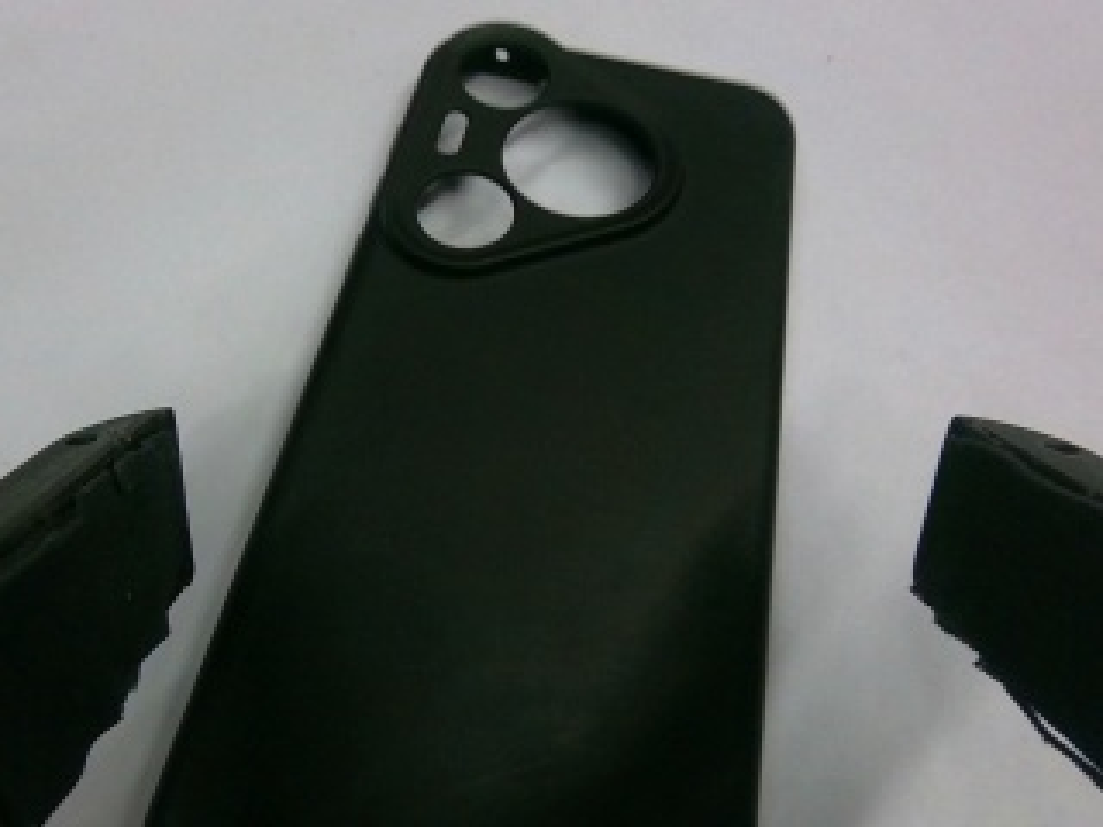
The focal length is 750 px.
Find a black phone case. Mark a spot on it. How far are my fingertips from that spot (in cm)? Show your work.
Where the fingertips would meet: pixel (551, 457), depth ≈ 11.2 cm
Black phone case: pixel (484, 663), depth ≈ 10.2 cm
Ahead = object depth − fingertip depth = 10.2 − 11.2 = -1.0 cm
Right of the fingertips ≈ -1.0 cm
Down from the fingertips ≈ 2.7 cm
Distance = √(ahead² + right² + down²) = √((-1.0)² + (-1.0)² + 2.7²) = 3.0 cm
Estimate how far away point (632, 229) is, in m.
0.13
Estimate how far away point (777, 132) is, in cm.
14.7
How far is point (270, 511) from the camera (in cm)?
11.0
